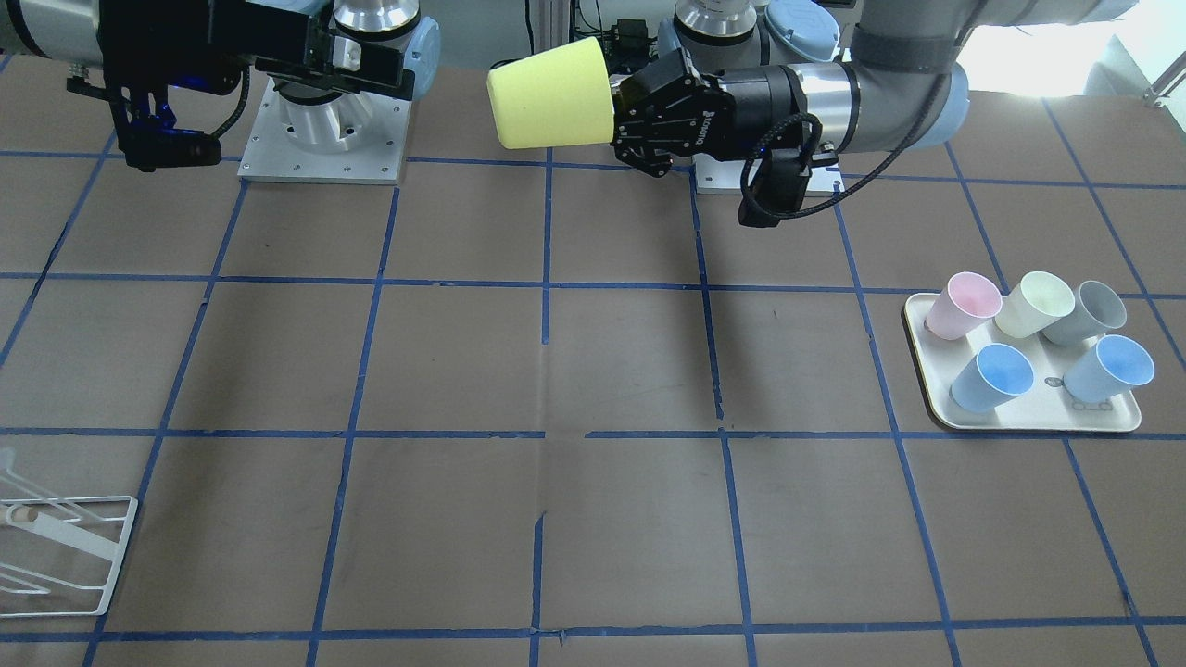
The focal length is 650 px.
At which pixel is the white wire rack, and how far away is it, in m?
(61, 556), 0.744 m
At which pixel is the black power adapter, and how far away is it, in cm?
(629, 36), 223.1 cm
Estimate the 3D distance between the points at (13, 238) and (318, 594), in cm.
73.6
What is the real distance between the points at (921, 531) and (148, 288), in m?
1.11
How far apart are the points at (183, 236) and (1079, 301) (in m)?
1.31
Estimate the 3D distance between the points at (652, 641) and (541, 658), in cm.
12.6
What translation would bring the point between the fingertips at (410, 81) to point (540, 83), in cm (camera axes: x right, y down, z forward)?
9.1, -0.2, 0.7
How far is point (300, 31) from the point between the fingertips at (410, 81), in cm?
9.6
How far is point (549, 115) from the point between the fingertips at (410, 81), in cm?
10.0
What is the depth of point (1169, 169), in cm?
115.3
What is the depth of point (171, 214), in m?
1.00
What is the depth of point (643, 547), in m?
0.79
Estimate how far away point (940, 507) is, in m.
0.83
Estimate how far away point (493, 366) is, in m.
0.90
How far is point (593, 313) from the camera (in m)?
0.95
